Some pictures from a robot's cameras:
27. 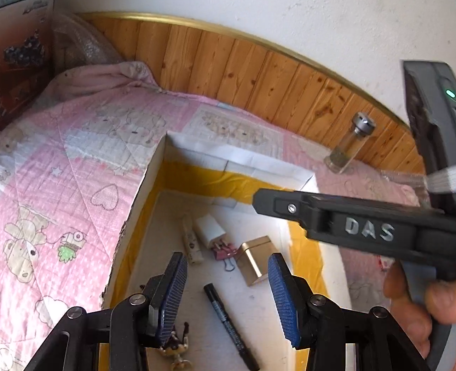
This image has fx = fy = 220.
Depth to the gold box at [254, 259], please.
267 mm
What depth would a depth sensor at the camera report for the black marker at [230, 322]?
231 mm
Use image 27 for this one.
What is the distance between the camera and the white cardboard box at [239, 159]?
293 mm
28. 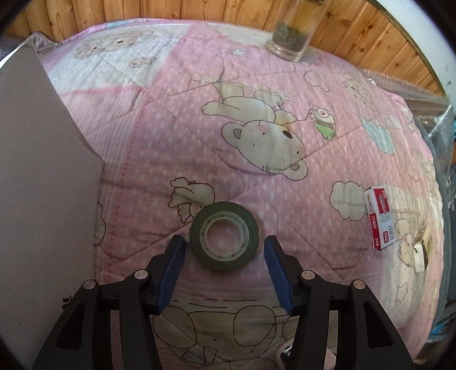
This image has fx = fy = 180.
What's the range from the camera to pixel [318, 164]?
167 mm
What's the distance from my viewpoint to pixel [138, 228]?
116 mm
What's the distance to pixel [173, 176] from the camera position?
135 mm
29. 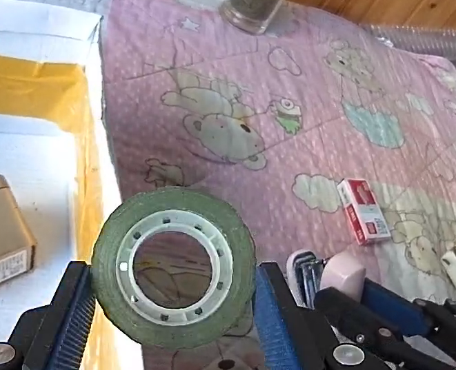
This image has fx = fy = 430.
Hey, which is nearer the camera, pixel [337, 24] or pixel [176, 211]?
Pixel [176, 211]
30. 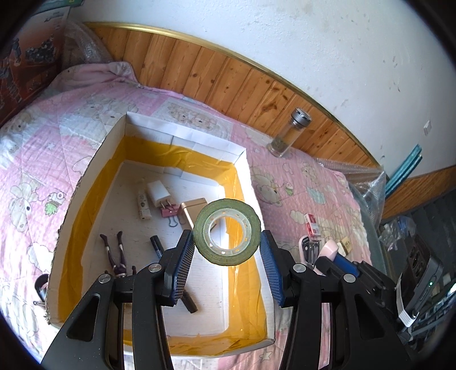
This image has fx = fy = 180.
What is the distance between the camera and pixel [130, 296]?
62 mm
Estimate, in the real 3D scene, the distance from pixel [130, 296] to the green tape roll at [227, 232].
248 mm
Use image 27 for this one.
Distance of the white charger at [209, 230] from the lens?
300 mm
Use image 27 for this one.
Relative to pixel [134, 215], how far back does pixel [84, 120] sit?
223 mm
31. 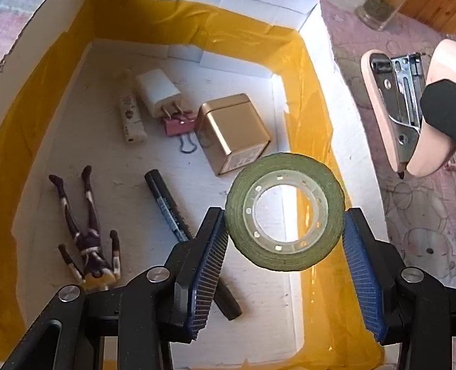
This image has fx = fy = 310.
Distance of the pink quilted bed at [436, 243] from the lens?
310 mm
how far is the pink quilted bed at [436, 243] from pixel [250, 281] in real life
239 mm
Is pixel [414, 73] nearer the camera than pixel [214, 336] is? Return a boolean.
True
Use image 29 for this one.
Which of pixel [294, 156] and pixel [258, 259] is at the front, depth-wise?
Pixel [258, 259]
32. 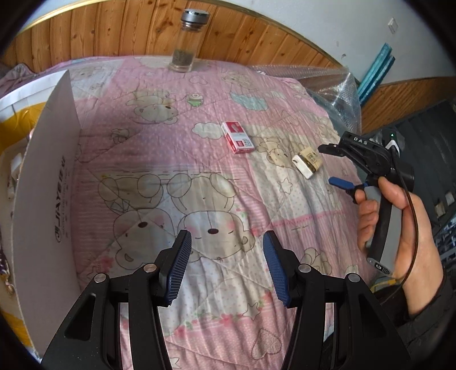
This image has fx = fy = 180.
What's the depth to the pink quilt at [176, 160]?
249 mm
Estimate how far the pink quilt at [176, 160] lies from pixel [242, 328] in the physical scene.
247 mm
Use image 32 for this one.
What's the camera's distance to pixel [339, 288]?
61 mm
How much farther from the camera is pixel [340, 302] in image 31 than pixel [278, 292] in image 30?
112 mm
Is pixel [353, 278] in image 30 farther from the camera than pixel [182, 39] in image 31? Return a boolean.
False
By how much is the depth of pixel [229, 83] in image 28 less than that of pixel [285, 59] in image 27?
319 mm
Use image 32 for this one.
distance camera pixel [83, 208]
170 mm
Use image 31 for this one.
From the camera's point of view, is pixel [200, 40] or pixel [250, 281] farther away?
Pixel [200, 40]
